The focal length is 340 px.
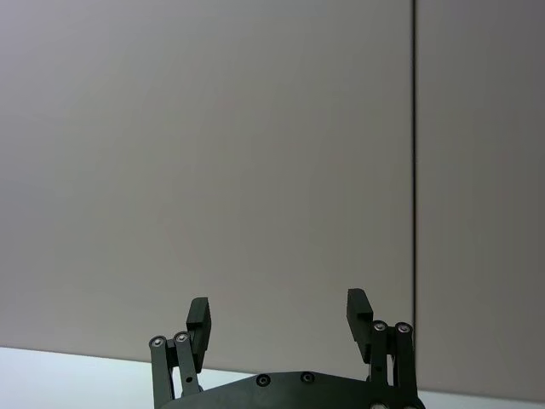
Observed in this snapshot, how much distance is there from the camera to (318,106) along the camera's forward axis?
34.0cm

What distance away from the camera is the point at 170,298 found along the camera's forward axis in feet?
1.52

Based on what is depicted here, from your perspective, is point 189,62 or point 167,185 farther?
point 167,185

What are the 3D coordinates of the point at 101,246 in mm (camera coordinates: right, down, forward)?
(-239, 59, 470)

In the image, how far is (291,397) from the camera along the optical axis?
4.38 inches

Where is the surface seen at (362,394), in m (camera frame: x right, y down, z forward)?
(0.030, 0.062, 0.109)

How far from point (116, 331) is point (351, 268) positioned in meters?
0.37

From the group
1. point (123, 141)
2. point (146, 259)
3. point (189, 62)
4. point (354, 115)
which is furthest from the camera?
point (146, 259)

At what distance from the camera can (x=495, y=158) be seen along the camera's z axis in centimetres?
30.9

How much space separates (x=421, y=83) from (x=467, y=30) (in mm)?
54

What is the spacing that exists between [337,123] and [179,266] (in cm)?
27.1

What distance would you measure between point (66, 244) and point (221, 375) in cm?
29.3

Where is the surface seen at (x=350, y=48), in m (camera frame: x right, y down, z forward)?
(0.075, -0.148, 0.317)

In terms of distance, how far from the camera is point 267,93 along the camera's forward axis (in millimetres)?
350

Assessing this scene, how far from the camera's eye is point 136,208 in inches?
17.14

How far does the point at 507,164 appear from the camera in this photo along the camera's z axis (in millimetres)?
308

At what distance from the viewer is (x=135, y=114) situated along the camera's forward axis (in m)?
0.40

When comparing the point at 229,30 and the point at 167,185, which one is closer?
the point at 229,30

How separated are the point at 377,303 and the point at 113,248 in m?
0.35

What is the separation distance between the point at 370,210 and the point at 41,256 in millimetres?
484

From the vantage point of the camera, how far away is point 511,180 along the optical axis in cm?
31.0

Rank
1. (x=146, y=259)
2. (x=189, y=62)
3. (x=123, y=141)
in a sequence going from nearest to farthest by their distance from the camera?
(x=189, y=62)
(x=123, y=141)
(x=146, y=259)

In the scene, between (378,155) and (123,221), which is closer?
(378,155)
